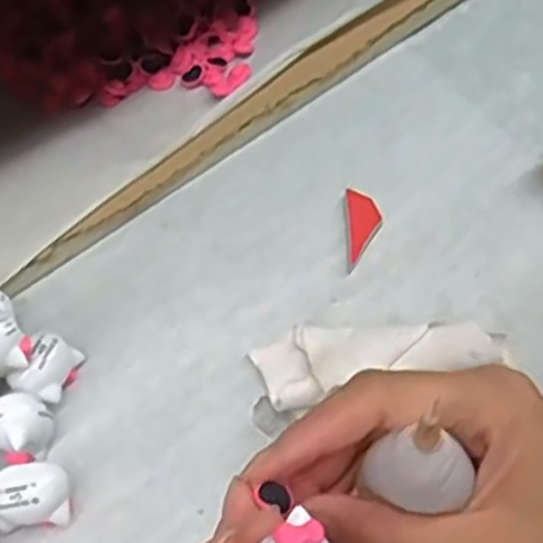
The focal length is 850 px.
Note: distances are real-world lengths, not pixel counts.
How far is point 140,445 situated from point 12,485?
4.7 cm

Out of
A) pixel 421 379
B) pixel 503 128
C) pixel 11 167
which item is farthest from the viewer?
pixel 503 128

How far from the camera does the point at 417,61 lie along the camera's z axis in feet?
1.402

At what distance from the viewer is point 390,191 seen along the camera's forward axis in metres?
0.378

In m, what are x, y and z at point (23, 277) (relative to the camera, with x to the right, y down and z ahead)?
(-0.097, 0.003, 0.339)

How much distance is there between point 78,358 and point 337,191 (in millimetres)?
134

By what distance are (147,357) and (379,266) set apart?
103 millimetres

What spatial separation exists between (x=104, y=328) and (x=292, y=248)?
8.5 cm

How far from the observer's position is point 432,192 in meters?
0.383

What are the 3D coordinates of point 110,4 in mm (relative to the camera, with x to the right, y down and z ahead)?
(-74, -123, 397)

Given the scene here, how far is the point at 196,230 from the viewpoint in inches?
14.43

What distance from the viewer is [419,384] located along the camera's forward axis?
22.7cm

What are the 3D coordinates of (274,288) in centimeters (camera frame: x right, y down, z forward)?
(0.1, 0.7, 35.2)

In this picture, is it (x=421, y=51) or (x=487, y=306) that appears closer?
(x=487, y=306)

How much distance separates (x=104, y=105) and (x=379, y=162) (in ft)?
0.414

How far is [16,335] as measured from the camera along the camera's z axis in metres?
0.297

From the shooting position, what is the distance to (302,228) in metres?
0.367

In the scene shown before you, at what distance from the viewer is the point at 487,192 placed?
38.3cm

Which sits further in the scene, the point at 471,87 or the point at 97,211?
the point at 471,87

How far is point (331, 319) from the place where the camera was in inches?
13.51

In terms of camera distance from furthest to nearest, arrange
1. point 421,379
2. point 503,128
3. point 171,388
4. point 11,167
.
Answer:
point 503,128 → point 11,167 → point 171,388 → point 421,379

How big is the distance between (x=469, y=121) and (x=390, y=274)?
0.103 meters

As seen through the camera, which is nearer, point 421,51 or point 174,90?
point 174,90
